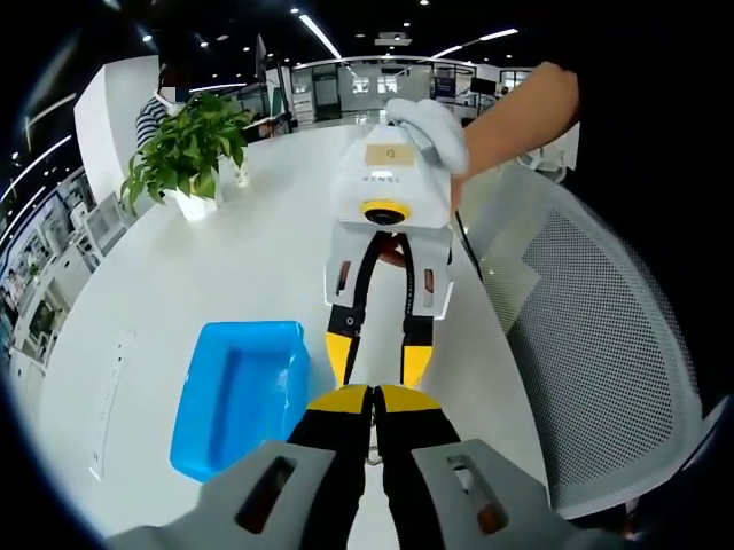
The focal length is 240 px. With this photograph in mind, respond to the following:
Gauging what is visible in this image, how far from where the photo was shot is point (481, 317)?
270mm

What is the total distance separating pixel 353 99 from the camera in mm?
4773

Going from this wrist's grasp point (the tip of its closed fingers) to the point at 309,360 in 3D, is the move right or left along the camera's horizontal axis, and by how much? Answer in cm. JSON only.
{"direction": "left", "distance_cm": 7.0}

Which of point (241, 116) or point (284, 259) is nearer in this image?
point (284, 259)

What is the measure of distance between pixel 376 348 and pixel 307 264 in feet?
0.587

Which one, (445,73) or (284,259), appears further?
(445,73)

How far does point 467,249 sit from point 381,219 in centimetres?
29.3

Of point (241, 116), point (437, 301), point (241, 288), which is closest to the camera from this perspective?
point (437, 301)

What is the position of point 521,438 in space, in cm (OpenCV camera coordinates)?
(14.3, 15.6, 16.0)

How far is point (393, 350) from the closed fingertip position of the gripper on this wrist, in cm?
13.8

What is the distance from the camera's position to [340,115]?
5.037m

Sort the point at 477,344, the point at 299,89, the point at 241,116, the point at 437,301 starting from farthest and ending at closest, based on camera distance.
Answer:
the point at 299,89, the point at 241,116, the point at 477,344, the point at 437,301

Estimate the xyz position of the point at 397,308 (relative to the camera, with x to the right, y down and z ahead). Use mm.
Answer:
(31, 40, 291)

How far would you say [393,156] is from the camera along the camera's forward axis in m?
0.111

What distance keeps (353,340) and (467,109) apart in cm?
553.5

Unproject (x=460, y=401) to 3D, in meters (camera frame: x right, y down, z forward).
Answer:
(0.086, 0.122, 0.200)

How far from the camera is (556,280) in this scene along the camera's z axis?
8.80 inches

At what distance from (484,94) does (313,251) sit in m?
5.440

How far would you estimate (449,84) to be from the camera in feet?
13.389

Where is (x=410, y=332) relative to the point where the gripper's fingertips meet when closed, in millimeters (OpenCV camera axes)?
(23, -18, 51)

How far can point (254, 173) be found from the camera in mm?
775

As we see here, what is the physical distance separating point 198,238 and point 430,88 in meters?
6.044

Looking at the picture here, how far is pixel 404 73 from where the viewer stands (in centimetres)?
423.5

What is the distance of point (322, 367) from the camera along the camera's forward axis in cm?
23.9

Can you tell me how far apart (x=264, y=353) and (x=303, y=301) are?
0.289ft

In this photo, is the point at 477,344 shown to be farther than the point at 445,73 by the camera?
No

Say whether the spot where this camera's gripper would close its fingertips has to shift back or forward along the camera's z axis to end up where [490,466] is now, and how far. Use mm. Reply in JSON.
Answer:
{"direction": "back", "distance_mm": 72}
